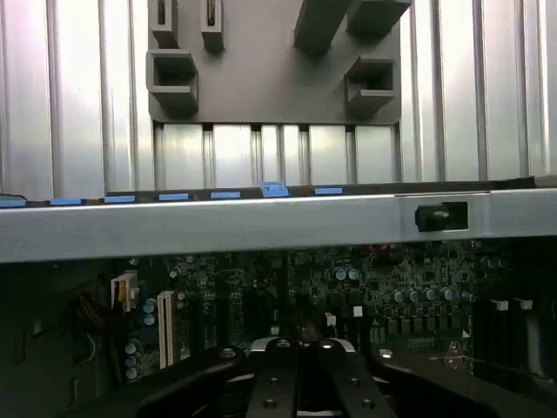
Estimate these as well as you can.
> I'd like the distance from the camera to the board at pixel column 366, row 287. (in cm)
27.0 cm
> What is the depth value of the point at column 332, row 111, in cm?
28.6 cm
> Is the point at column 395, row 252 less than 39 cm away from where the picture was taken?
Yes
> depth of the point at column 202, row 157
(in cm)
28.0 cm
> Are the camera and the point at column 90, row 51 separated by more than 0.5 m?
No
